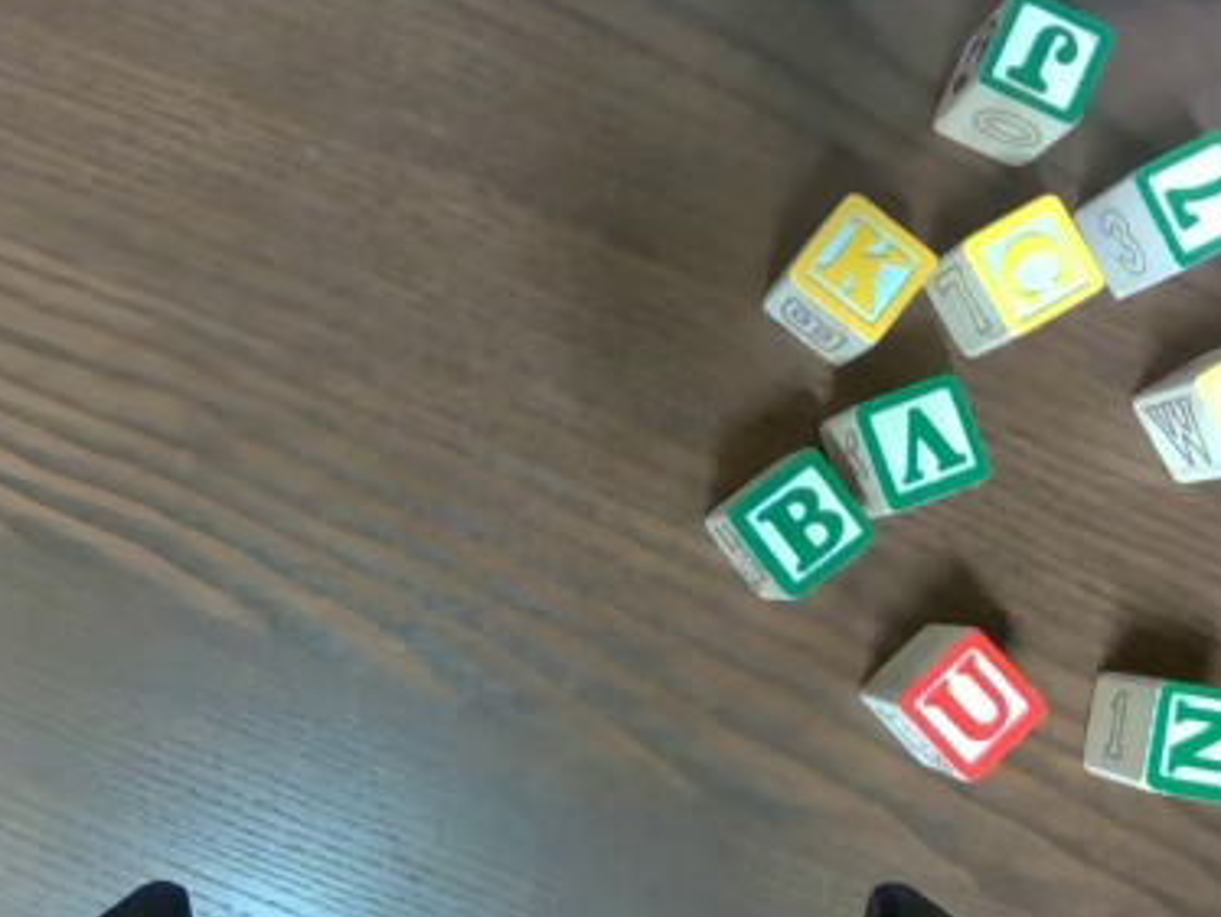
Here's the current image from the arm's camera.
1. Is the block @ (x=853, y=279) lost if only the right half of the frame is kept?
No.
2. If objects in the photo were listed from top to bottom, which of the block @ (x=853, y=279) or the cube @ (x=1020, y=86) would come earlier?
The cube.
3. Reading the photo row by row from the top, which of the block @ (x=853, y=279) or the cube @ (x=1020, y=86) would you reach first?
The cube.
